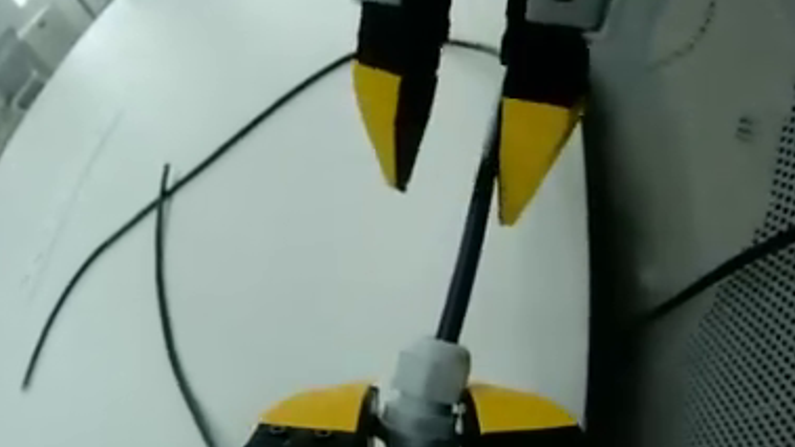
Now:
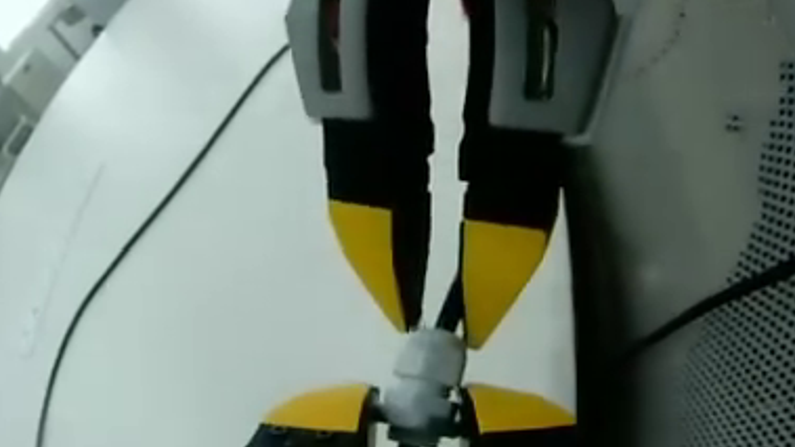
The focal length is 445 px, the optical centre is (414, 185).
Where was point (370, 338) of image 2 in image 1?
[382, 300]
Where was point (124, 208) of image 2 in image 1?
[137, 161]
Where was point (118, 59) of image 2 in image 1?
[138, 17]
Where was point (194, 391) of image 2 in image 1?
[196, 344]
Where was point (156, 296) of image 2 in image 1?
[164, 248]
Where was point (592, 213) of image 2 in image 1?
[609, 194]
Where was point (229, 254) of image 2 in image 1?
[243, 210]
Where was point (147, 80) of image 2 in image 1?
[168, 38]
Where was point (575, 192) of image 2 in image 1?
[594, 172]
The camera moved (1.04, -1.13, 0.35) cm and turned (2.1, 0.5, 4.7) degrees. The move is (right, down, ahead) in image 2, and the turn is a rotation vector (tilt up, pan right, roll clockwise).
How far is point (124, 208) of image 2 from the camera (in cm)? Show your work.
Match in image 1: (137, 161)
Lens distortion: too large to triangulate
Depth by eye: about 41.8 cm
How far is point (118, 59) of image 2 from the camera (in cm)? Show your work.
Match in image 1: (138, 17)
Lens distortion: too large to triangulate
Depth by eye: about 75.4 cm
